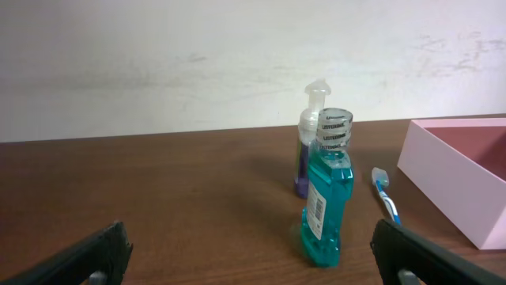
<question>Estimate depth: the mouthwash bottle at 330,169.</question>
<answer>Estimated at 24.4 cm.</answer>
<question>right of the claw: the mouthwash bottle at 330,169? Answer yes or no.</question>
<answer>Yes</answer>
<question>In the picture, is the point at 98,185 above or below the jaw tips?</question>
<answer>In the picture, the point at 98,185 is above the jaw tips.</answer>
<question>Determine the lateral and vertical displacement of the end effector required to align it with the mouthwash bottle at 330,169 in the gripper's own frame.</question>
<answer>The gripper should go 7.4 cm right and 5.8 cm down.</answer>
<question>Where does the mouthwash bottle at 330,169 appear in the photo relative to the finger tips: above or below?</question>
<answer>In the photo, the mouthwash bottle at 330,169 is above the finger tips.</answer>
